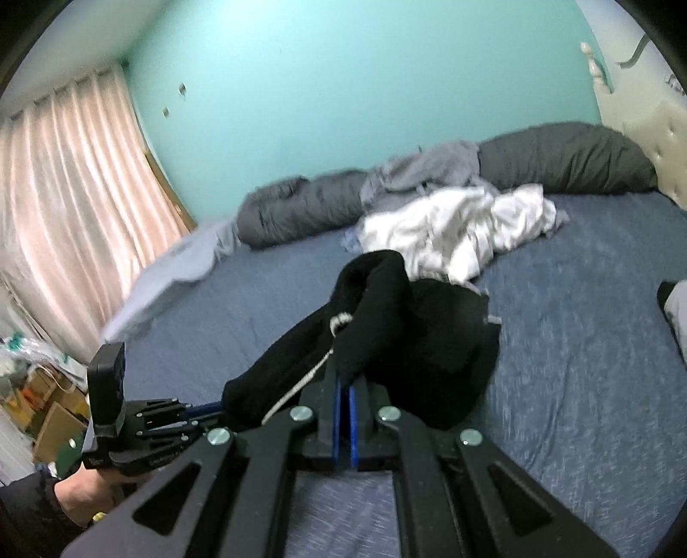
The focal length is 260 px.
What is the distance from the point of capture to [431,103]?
859mm

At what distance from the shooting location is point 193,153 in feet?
4.790

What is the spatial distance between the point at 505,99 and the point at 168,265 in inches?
72.88

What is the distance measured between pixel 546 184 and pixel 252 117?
143.7 cm

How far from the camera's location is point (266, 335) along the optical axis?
2.000ft

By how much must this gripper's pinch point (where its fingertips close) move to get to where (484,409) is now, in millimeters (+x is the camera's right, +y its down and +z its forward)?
(186, 112, 158)

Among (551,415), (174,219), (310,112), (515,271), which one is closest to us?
(551,415)

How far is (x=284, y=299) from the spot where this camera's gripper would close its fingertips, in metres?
0.611

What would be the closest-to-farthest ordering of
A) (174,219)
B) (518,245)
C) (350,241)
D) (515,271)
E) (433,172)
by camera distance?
(515,271)
(518,245)
(433,172)
(350,241)
(174,219)

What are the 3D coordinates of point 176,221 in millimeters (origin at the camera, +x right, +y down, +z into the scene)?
(-1318, -589, 1742)

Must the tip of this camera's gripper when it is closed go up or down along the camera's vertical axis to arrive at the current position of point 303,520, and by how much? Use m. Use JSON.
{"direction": "down", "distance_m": 0.251}

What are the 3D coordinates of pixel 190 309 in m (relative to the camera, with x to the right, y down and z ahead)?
(-0.613, 0.056, 0.946)

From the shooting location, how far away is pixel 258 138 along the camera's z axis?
4.106ft

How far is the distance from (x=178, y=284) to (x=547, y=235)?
1.410m

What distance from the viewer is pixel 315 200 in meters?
0.963

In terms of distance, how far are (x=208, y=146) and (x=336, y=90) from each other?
0.956 metres

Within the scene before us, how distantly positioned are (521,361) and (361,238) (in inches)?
17.97

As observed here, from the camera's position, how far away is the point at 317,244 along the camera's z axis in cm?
94.7

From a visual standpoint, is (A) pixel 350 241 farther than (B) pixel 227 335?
Yes

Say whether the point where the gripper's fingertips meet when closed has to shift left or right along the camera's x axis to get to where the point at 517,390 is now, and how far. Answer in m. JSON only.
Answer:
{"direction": "right", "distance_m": 0.234}

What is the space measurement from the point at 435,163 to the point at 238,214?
878 millimetres

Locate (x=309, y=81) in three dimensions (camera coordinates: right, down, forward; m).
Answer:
(-0.159, -1.034, 0.960)

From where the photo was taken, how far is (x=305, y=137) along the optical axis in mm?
1169

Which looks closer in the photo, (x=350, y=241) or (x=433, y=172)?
(x=433, y=172)

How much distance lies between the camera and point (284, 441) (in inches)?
2.69

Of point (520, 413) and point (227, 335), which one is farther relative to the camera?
point (227, 335)

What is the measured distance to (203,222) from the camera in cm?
176.5
